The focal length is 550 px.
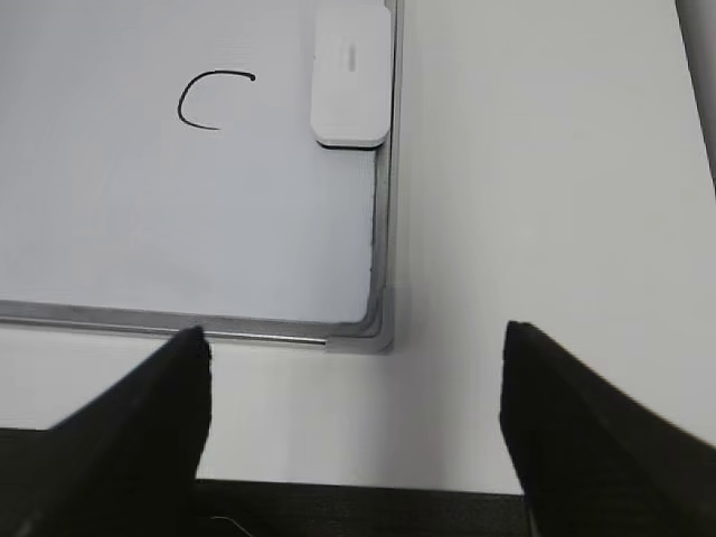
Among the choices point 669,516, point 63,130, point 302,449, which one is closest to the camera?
point 669,516

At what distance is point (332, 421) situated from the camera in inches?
14.50

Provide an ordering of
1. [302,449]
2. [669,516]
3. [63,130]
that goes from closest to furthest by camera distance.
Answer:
[669,516]
[302,449]
[63,130]

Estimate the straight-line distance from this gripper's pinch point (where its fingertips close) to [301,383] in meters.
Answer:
0.268

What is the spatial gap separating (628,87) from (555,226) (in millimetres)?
152

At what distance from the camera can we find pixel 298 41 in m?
0.478

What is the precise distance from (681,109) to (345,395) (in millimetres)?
368

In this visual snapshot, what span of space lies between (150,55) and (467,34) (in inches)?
10.83

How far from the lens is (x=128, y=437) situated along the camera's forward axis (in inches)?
3.16

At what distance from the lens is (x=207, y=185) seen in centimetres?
42.6

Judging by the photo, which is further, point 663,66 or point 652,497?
point 663,66

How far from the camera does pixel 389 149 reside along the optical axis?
441 millimetres

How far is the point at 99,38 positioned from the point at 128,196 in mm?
157

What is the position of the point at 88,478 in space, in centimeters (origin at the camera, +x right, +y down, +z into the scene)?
(-3.4, 2.8, 6.8)

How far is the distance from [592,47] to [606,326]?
252 mm

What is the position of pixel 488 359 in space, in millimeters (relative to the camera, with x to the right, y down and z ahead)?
(90, 78, 386)

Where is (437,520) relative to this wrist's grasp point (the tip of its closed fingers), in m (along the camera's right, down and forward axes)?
(0.050, 0.147, 0.228)

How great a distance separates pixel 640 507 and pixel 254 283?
0.348 metres

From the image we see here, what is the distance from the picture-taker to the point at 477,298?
1.320ft

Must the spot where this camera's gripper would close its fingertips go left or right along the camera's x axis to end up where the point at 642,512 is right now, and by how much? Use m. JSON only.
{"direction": "right", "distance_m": 0.035}

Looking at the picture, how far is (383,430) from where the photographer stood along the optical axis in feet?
1.204

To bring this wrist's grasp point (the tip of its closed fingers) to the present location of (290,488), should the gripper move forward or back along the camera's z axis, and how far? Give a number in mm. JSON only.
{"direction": "forward", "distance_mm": 232}

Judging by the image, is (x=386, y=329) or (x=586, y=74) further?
(x=586, y=74)

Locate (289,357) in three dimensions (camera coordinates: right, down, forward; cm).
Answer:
(-5.0, 7.6, 38.4)

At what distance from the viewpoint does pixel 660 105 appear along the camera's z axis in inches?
18.41

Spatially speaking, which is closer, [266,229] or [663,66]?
[266,229]

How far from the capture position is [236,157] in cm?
43.5
